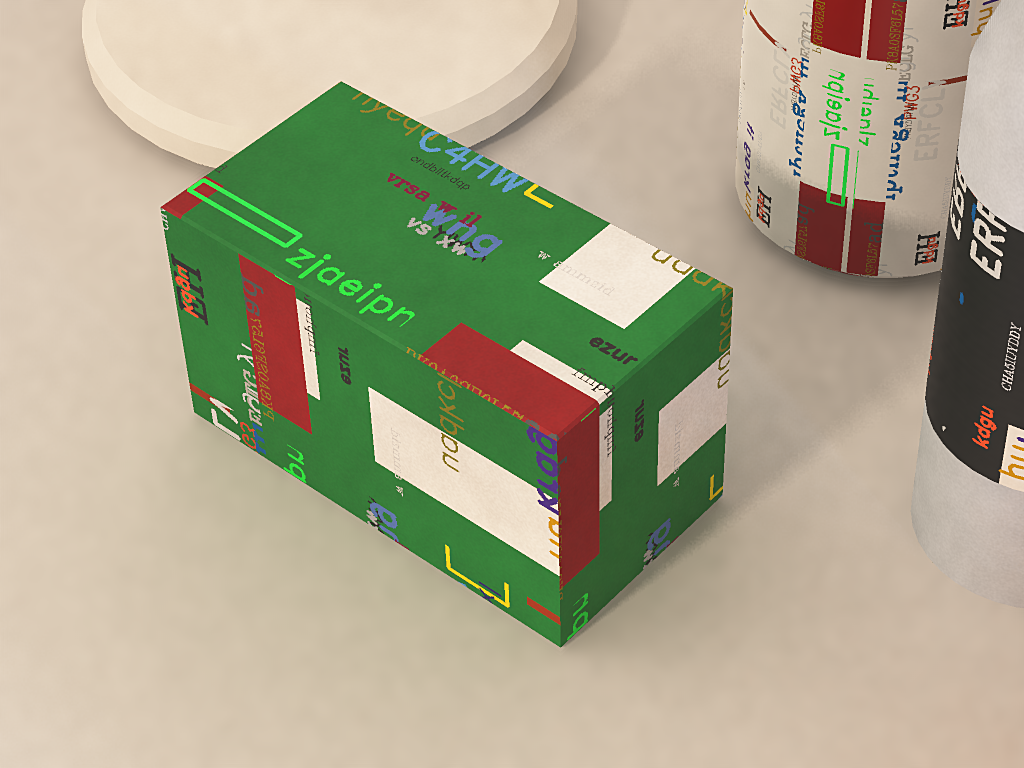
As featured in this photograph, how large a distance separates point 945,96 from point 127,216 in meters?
0.236

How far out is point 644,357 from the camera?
553 millimetres

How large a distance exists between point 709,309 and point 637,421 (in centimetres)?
3.1

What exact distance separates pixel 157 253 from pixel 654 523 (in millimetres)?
181

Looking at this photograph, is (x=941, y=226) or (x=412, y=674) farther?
(x=941, y=226)

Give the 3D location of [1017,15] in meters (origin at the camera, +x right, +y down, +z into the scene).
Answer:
(0.103, -0.075, 0.500)

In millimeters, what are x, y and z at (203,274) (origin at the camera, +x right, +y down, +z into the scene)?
(-76, -27, 600)

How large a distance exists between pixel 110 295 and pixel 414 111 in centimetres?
10.3

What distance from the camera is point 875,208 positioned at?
653 mm

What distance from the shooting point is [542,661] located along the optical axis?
58.4 cm

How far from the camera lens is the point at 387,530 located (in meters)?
0.611

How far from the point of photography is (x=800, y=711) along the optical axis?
0.571 metres

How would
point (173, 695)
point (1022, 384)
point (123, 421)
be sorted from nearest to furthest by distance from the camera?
point (1022, 384)
point (173, 695)
point (123, 421)

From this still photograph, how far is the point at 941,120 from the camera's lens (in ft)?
2.073

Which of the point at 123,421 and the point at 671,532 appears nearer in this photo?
the point at 671,532

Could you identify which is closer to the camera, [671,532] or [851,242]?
[671,532]

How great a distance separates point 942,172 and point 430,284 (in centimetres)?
15.4

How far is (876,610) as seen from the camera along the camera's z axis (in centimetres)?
59.3

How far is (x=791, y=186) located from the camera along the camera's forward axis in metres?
0.661

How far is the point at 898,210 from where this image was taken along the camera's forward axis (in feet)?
2.140

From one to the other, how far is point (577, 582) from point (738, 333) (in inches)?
4.53

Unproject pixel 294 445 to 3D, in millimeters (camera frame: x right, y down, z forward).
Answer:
(-55, 16, 619)

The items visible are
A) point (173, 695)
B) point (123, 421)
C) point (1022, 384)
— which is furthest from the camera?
point (123, 421)
